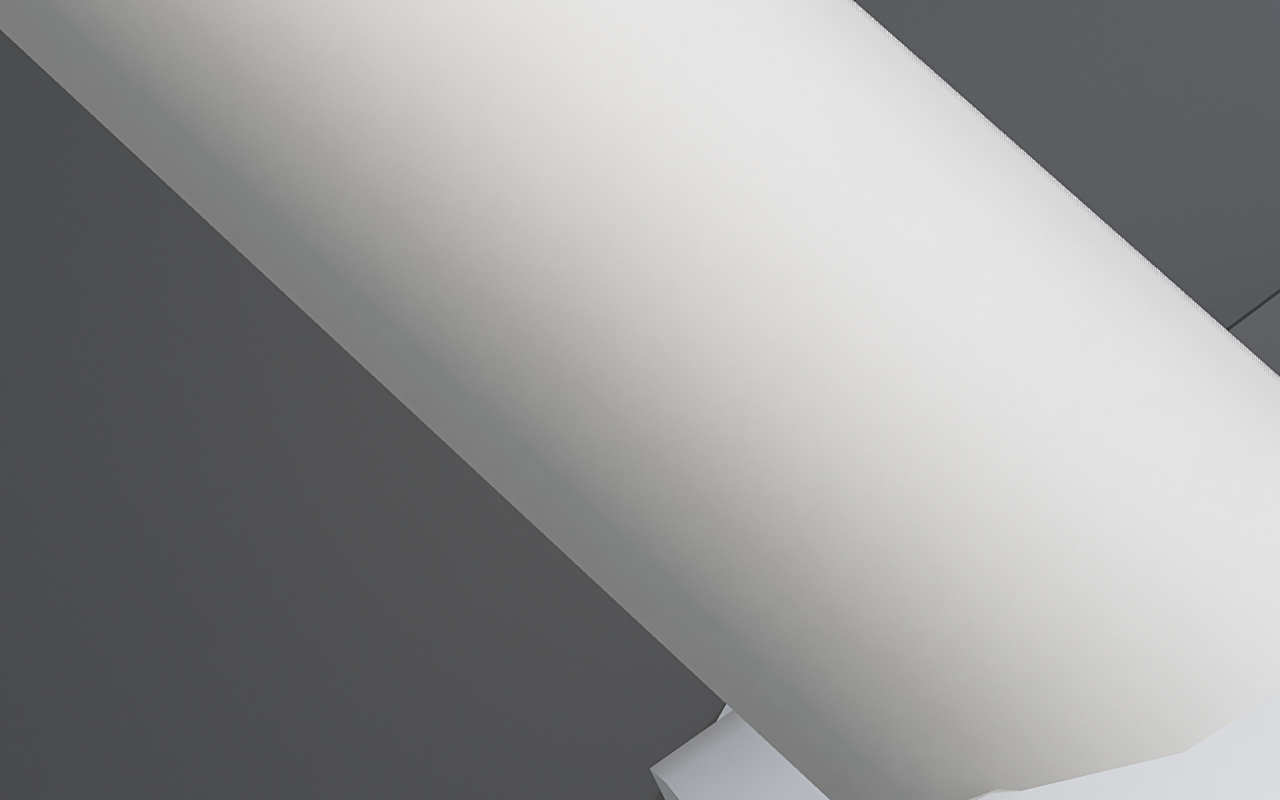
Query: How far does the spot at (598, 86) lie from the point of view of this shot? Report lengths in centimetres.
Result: 64.3 cm
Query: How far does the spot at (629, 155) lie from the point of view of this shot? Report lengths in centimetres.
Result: 64.1 cm
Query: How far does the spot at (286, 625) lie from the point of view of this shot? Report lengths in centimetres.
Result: 115.3 cm
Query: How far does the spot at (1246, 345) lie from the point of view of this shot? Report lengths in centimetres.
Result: 109.5 cm
